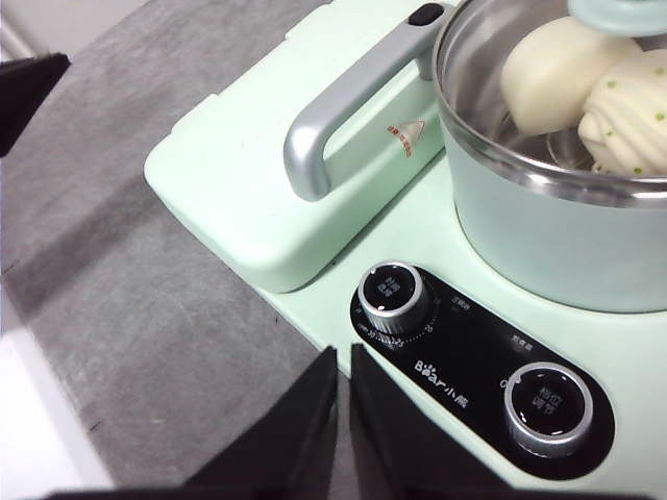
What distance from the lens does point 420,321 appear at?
9.29 inches

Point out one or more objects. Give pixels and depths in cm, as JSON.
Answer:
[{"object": "smooth plain bun", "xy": [558, 73], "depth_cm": 21.8}, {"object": "steamer", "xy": [563, 230], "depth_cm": 18.3}]

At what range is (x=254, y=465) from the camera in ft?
0.233

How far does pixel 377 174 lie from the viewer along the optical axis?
10.69 inches

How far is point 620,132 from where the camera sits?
0.197m

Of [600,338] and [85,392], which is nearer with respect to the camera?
[600,338]

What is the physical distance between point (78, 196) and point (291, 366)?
328 millimetres

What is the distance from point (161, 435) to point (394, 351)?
0.583 feet

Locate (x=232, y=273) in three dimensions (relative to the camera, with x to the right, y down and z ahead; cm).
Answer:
(-8.6, 2.0, 37.1)

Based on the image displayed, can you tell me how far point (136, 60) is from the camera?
630 mm

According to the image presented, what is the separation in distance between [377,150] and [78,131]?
0.457m

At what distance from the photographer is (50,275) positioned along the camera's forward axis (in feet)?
1.420

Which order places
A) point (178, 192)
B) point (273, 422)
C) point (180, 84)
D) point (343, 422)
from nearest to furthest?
point (273, 422) → point (343, 422) → point (178, 192) → point (180, 84)

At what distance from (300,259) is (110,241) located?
25.8 centimetres

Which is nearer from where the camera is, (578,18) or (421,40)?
(578,18)

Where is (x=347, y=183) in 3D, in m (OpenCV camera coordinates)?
(0.003, -0.037, 0.265)

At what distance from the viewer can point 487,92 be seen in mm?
241

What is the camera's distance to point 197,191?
0.987 feet
